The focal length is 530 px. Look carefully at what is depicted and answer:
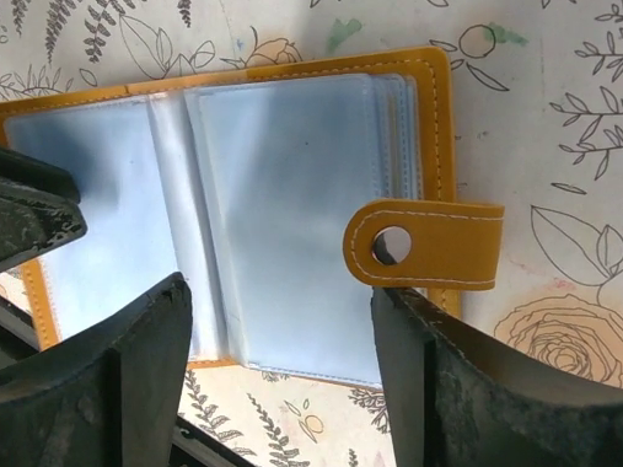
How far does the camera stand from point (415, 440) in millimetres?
106

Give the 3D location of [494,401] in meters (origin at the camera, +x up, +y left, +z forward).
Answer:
(-0.020, -0.022, 0.066)

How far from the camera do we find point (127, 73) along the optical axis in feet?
0.588

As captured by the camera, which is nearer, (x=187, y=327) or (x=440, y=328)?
(x=440, y=328)

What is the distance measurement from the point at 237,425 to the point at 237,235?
9.0 cm

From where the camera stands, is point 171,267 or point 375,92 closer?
point 375,92

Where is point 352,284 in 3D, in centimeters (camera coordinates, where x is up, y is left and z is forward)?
(-1.5, -1.2, 15.9)

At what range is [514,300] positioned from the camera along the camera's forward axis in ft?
0.489

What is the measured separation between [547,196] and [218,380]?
0.139m

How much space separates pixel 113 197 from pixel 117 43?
0.174 feet

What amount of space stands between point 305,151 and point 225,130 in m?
0.026

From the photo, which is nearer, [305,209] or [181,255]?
[305,209]

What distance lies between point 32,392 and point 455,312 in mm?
117

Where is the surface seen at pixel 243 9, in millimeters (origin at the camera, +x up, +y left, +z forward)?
(66, 20, 153)

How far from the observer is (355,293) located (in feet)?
0.523

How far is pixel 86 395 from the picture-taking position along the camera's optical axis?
2.89 inches

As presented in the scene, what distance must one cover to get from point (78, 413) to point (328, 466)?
0.490 ft

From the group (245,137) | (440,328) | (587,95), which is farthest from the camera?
(245,137)

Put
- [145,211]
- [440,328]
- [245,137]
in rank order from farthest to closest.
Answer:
[145,211] > [245,137] > [440,328]

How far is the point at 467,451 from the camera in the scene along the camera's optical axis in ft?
0.247

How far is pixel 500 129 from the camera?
5.33 inches

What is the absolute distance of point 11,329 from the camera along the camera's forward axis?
0.885 feet

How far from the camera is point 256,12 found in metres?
0.152
